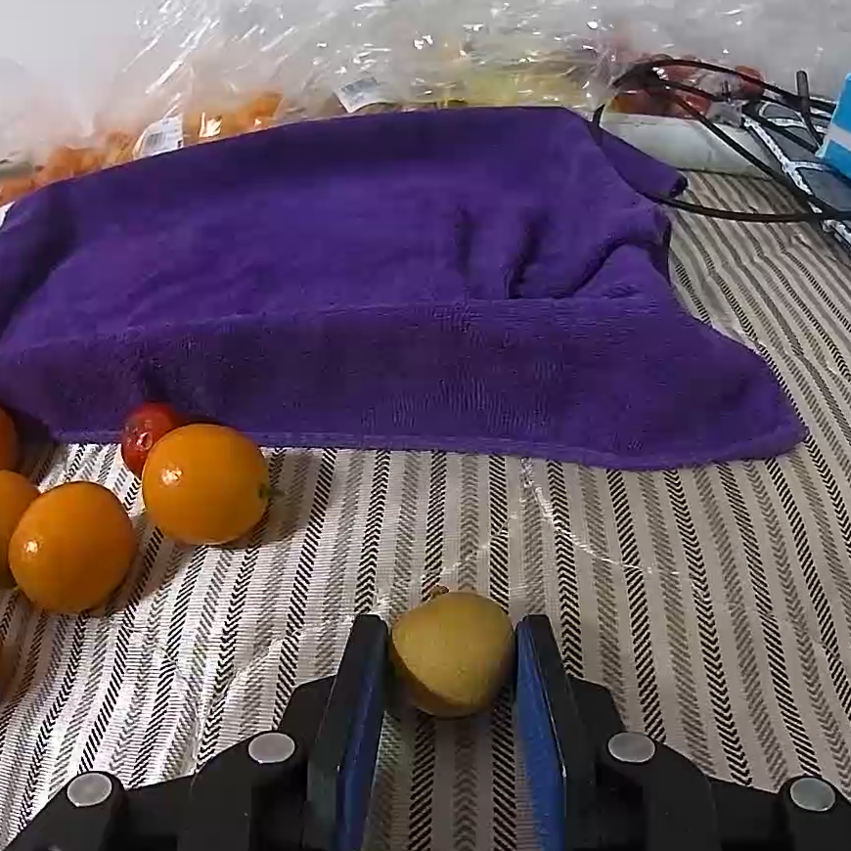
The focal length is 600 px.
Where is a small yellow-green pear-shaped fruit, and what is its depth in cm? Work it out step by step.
Pixel: (452, 664)
Edge pixels: (452, 590), (452, 718)
Span in pixels = 718 − 590 = 128 px
Physical span ≈ 2.5 cm
Distance = focal length × physical span ÷ span in pixels = 600 × 2.5 ÷ 128 = 11.7 cm
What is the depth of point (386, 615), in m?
0.135
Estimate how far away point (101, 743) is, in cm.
11.4
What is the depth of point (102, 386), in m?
0.165
